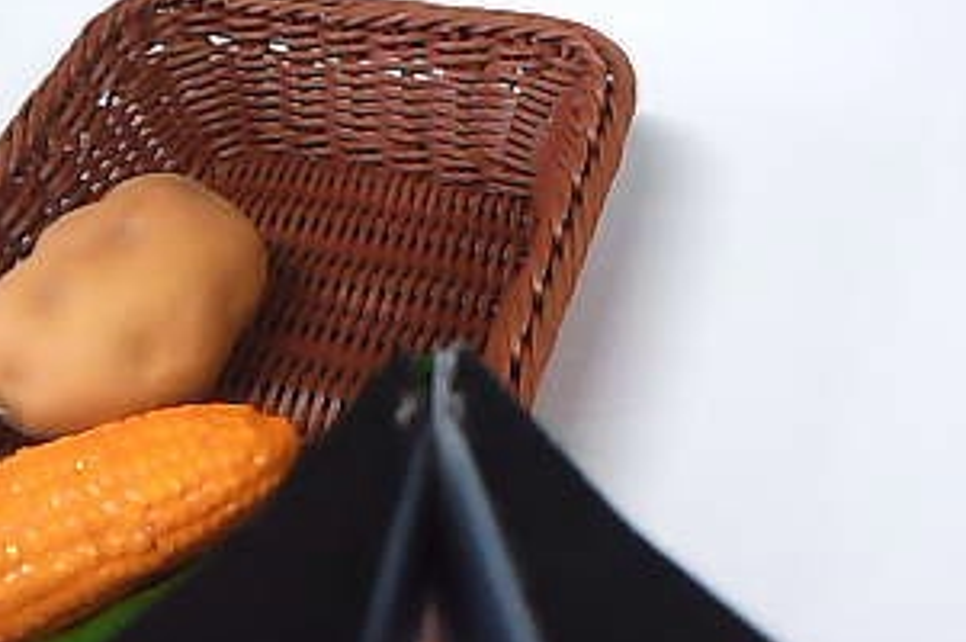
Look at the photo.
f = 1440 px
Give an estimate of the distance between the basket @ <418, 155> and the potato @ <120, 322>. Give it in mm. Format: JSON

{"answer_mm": 133}

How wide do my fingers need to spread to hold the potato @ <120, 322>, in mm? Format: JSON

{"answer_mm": 85}

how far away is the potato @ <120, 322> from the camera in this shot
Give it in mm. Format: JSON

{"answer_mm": 389}

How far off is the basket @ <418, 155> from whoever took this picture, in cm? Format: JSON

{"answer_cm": 48.7}

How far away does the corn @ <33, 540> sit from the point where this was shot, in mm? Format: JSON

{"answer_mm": 357}

